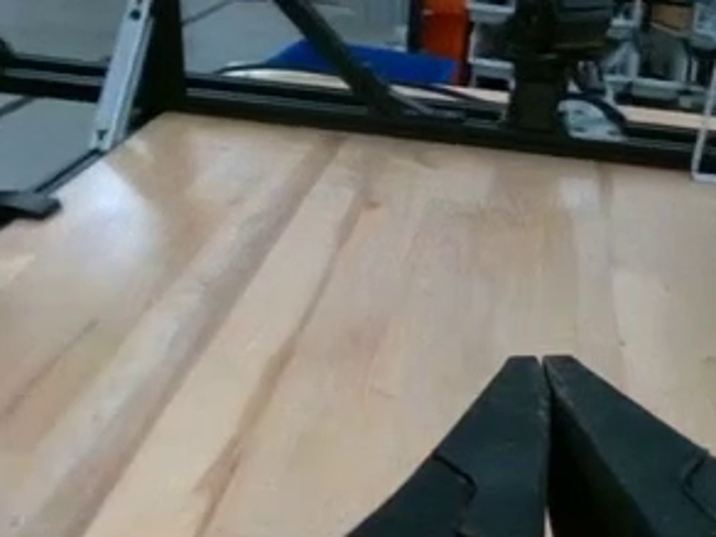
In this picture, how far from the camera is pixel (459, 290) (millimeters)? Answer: Roughly 514 mm.
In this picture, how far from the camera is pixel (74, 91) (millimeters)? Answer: Roughly 802 mm.
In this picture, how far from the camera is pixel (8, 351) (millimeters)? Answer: Roughly 450 mm.
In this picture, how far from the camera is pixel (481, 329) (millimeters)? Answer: Roughly 474 mm.
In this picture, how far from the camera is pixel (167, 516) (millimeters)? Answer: Roughly 351 mm.
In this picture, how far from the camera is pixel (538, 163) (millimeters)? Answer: Roughly 708 mm.
